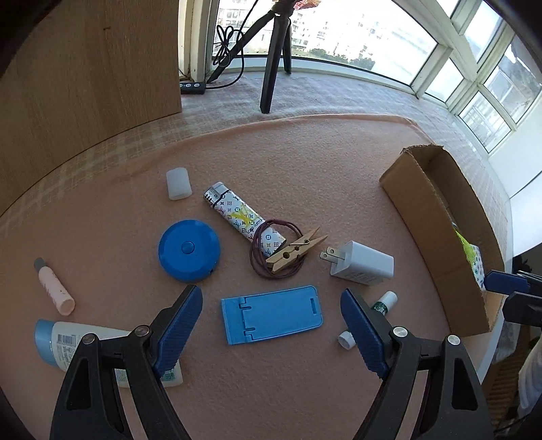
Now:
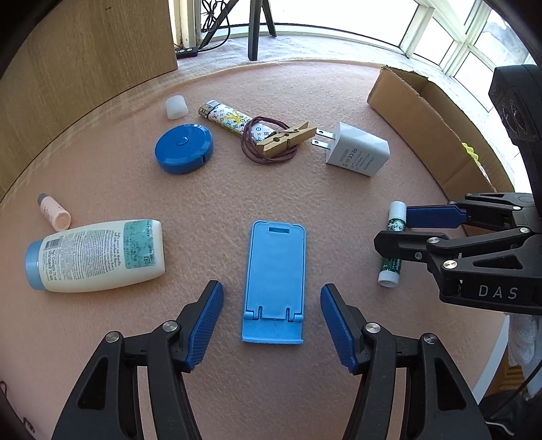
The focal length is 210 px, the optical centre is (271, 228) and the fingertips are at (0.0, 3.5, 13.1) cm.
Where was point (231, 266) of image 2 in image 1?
[239, 376]
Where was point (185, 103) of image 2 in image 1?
[188, 180]
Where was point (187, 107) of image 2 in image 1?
[190, 186]
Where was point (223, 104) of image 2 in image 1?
[231, 191]
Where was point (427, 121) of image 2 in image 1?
[437, 219]
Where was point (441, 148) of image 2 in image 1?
[444, 250]
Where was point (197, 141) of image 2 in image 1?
[204, 251]
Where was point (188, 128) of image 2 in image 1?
[194, 229]
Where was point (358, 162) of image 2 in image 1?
[362, 278]
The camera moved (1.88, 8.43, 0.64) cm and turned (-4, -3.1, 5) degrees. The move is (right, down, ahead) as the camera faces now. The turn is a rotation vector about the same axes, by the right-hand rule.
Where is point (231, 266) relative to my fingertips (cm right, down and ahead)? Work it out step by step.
Match in image 1: (239, 376)
Lens distortion: too large to triangulate
Estimated depth ≈ 13.8 cm
Right of the camera = (x - centre x) × depth / focal length = (231 - 271) × 13.8 / 210 = -2.6 cm
Down from the camera = (y - centre y) × depth / focal length = (266 - 228) × 13.8 / 210 = 2.5 cm
Offset = (right, down, depth) - fingertips = (-2.6, 2.5, 13.8) - (0.0, 3.5, 13.1) = (-2.6, -1.0, 0.7) cm
Would the fingertips close on that exact spot? maybe
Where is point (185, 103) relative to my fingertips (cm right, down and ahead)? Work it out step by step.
Match in image 1: (188, 180)
Lens distortion: too large to triangulate
Estimated depth ≈ 18.6 cm
Right of the camera ≈ -9.5 cm
Down from the camera ≈ -13.8 cm
Offset = (right, down, depth) - fingertips = (-9.5, -13.8, 18.6) - (0.0, 3.5, 13.1) = (-9.5, -17.3, 5.5) cm
Would the fingertips close on that exact spot? no
